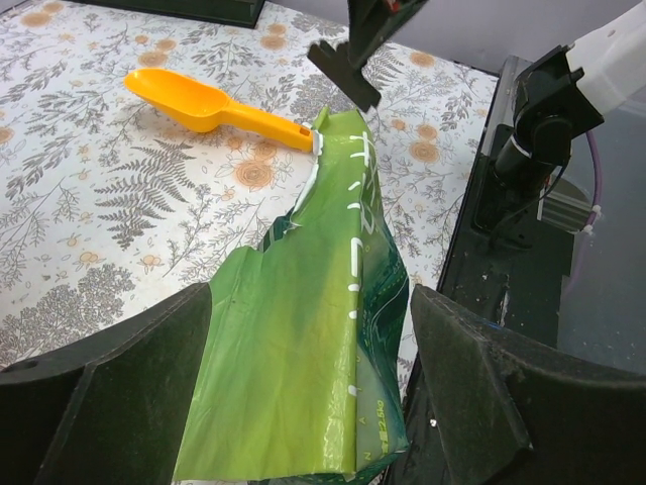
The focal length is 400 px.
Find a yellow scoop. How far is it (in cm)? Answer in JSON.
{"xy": [196, 105], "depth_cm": 45.8}
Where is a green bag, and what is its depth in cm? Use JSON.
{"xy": [297, 393], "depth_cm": 15.3}
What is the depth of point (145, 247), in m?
0.394
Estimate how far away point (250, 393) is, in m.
0.164
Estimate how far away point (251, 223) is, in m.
0.422
